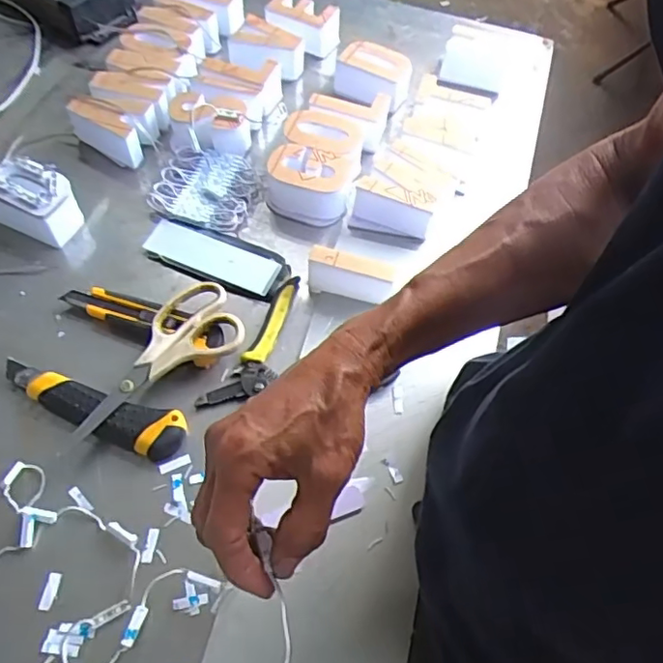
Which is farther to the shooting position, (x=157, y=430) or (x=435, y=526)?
(x=157, y=430)

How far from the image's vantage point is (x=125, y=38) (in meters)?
0.693

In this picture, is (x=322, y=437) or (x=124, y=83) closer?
(x=322, y=437)

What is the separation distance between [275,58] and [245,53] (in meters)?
0.036

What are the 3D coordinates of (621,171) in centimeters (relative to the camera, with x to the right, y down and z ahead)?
(17.5, -9.6, 36.1)

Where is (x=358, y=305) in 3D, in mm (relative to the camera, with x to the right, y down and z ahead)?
(26, -25, 582)

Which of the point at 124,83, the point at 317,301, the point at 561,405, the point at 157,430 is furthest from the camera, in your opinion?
the point at 124,83

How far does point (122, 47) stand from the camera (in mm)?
686

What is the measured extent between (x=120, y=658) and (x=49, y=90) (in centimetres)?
61.8

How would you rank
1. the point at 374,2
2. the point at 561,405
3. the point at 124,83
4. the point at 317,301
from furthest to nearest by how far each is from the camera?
the point at 374,2, the point at 124,83, the point at 317,301, the point at 561,405

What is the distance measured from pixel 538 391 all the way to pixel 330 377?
0.351 feet

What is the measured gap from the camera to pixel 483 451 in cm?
32.3

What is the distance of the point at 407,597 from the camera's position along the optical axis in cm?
44.8

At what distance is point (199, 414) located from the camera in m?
0.513

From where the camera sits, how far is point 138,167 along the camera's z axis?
654 mm

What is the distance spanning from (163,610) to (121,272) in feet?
1.036

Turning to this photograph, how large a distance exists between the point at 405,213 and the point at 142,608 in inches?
16.57

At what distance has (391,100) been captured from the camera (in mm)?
697

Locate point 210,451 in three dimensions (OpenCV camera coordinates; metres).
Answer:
(-0.065, 0.064, 0.321)

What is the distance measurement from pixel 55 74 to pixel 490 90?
0.537 metres

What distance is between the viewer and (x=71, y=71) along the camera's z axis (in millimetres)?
729

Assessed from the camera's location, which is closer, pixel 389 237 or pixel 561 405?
pixel 561 405

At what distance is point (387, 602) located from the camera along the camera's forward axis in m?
0.445
